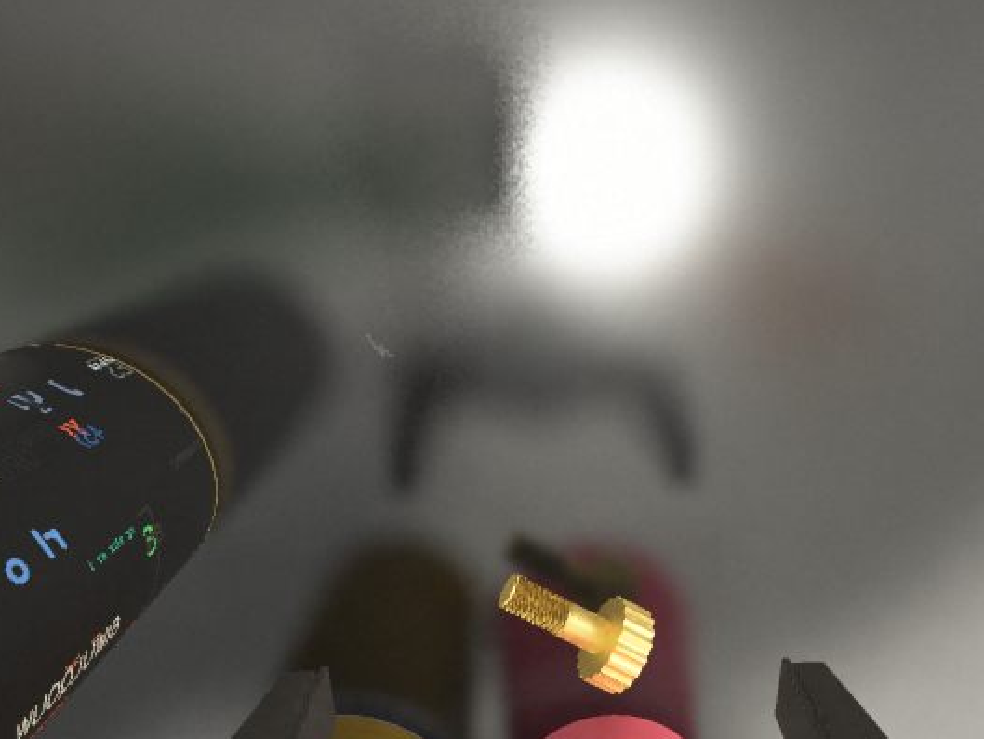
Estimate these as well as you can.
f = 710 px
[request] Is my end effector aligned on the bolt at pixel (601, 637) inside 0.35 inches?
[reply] No.
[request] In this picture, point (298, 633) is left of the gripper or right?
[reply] Left.
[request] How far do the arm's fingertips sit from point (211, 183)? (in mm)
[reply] 134 millimetres.
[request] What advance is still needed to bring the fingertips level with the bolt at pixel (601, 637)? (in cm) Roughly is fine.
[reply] 4 centimetres.
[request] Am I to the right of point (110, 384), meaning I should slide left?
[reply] Yes.
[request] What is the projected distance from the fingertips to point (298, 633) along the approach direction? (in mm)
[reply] 53 millimetres.
